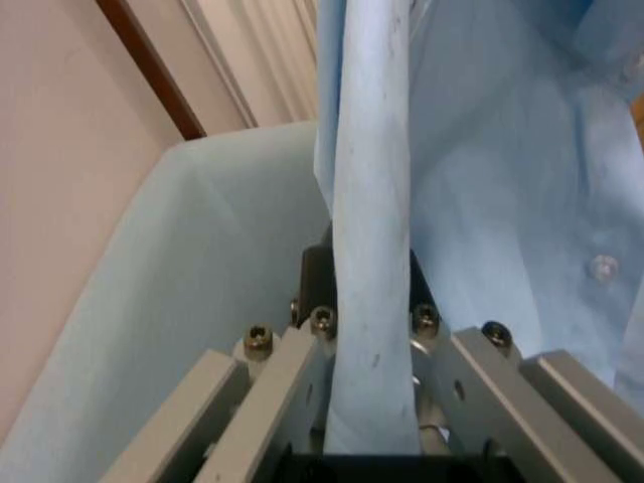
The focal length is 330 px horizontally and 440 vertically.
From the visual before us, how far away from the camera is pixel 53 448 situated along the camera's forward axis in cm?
34.2

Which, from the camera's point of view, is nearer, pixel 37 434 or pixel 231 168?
pixel 37 434

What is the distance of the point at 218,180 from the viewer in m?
0.651

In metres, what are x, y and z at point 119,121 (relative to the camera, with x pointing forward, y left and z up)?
(0.595, 0.365, 0.169)

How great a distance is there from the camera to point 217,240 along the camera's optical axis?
63.0cm

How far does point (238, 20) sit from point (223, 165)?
0.509 metres

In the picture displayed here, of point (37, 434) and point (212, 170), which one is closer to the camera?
point (37, 434)

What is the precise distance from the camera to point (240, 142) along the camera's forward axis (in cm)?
65.1

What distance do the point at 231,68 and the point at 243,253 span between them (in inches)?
21.53

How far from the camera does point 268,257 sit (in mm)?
737

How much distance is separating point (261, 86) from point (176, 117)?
1.473 feet

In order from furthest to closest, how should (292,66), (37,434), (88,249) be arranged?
(292,66)
(88,249)
(37,434)

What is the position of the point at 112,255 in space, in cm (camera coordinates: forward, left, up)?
(50.2, 31.8, -1.2)

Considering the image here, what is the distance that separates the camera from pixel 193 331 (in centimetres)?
52.2

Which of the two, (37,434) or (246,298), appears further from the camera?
(246,298)

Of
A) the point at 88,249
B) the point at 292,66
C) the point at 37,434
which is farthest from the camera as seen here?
the point at 292,66

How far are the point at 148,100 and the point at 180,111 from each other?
0.201ft

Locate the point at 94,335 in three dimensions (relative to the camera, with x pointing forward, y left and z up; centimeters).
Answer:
(41.9, 28.9, -8.8)

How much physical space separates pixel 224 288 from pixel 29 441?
1.020ft

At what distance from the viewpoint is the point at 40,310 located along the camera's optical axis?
0.417m

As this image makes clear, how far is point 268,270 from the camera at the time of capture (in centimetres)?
73.9

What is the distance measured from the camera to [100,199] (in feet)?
1.735

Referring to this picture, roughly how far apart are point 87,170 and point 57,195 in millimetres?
62
